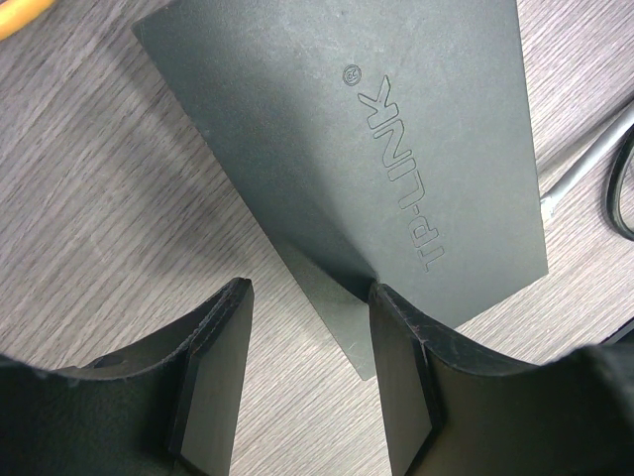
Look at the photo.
Q1. What's the depth to the surface at (36, 183)? Give it in inches. Return JSON.
A1. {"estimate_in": 4.8}

Q2. Which of these is closer to the viewer: the surface at (443, 237) or the surface at (154, 373)? Return JSON.
A2. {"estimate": "surface at (154, 373)"}

Q3. Depth-wise, how much farther is the surface at (2, 328) than the surface at (97, 133)? Give it in inches. Return JSON.
A3. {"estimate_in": 0.9}

Q4. please estimate depth for the surface at (301, 180)
Give it in inches. Return JSON.
A4. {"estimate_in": 4.8}

Q5. what is distance of the surface at (432, 282) to the camera
Give it in inches. Return JSON.
A5. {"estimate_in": 6.2}

